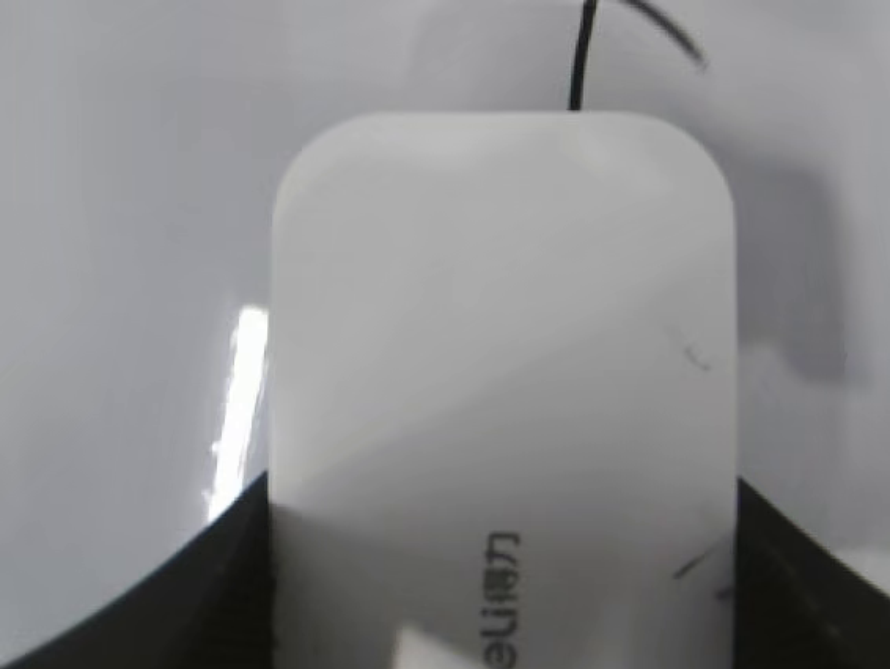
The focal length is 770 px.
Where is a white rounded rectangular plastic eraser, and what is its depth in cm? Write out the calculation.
Location: (505, 362)
Edges: (272, 434), (735, 434)
Apparent size = 735 - 272 = 463 px
Actual size ≈ 5.8 cm
Distance from the camera = focal length × actual size / apparent size = 770 × 5.8 / 463 = 9.6 cm
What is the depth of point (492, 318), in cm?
9.6
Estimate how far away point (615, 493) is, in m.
0.097
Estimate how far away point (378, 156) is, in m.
0.097
